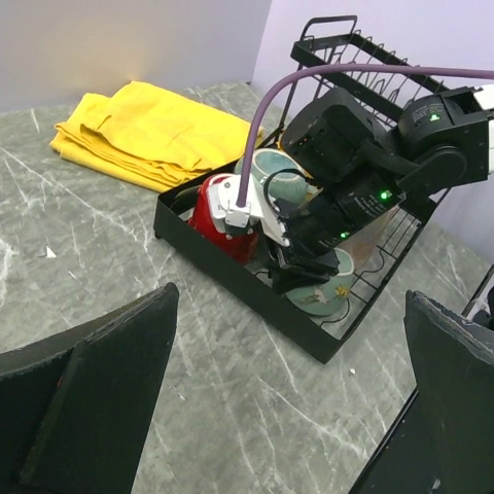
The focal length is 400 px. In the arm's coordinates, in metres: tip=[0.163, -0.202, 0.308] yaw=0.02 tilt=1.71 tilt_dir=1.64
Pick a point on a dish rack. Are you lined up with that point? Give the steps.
Dish rack: at (386, 105)
Going straight down, the gripper lands: below the picture
Error right in the picture ≈ 0.120 m
Error up in the picture ≈ 0.375 m
Picture right, in the arm's axes = (cos(yaw), sin(yaw)) = (cos(0.02), sin(0.02)) = (1.000, 0.020)
Picture up, in the arm's axes = (-sin(yaw), cos(yaw)) = (-0.020, 1.000)
Move = error right × picture right + error up × picture up = 0.120 × (1.000, 0.020) + 0.375 × (-0.020, 1.000) = (0.112, 0.377) m
New position = tip + move = (0.163, -0.202) + (0.112, 0.377) = (0.275, 0.175) m
Distance to move = √(0.112² + 0.377²) = 0.393 m
Lined up (within 0.02 m)? 0.393 ≥ 0.02, so no
